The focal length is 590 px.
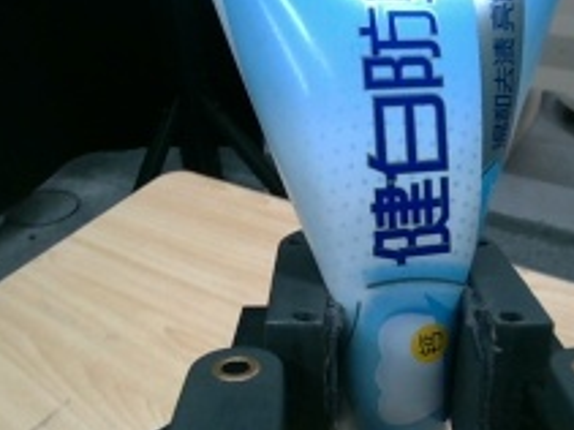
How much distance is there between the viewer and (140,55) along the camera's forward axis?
5.394 feet

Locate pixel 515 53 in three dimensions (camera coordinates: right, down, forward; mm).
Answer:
(29, -21, 75)

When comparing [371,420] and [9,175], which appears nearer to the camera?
[371,420]

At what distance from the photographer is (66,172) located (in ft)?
5.838

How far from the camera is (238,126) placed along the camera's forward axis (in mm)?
1572

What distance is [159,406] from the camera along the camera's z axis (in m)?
0.374

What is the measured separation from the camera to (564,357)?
2.69 inches

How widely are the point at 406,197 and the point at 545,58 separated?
143.5 centimetres

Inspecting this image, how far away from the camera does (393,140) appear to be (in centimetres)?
7.2

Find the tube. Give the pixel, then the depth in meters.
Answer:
[412,115], 0.072 meters

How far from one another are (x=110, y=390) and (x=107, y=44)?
1.340 meters

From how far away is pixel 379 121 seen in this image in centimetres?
7.2

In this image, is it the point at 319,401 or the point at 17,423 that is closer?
the point at 319,401

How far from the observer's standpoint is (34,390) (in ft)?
1.297

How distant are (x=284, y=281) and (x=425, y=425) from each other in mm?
30

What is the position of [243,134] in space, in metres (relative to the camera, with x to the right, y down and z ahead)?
(-0.109, -0.207, 1.557)

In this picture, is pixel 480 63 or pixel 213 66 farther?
pixel 213 66

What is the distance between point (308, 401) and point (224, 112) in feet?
4.976
